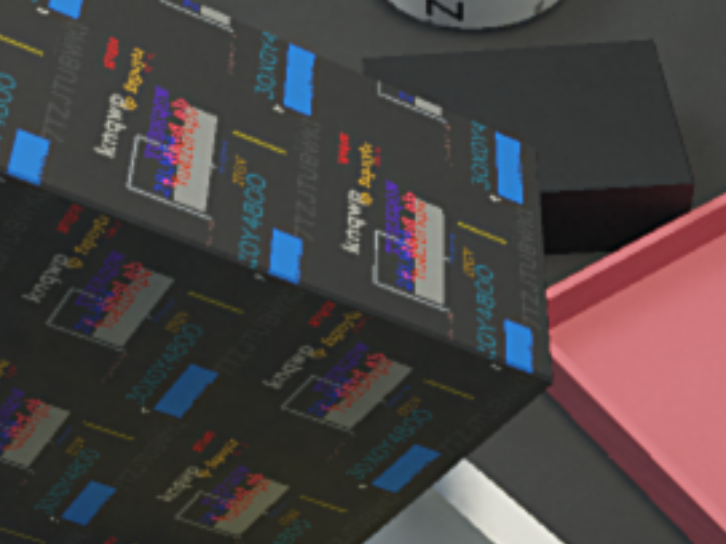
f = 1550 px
> what depth is the point at <261, 462> at
Close to 33.5 cm.
> Distance, the point at <566, 298> to the point at <223, 523>?
20.7 cm
> The point at <223, 523> vs the point at <405, 523>, which is nearer the lens?
The point at <223, 523>, it seems.
> How far are the point at <405, 523> and the point at <598, 384> from each other?
Roughly 11.2 cm in a straight line.
> Depth estimate for the point at <609, 199>, please.
54.4 cm or so.
> how far is the point at <440, 116> from the point at <609, 199> in real life
Around 21.7 cm, point to point.
> How far is the point at <598, 384> from where the picture was taken?
I'd estimate 52.0 cm.
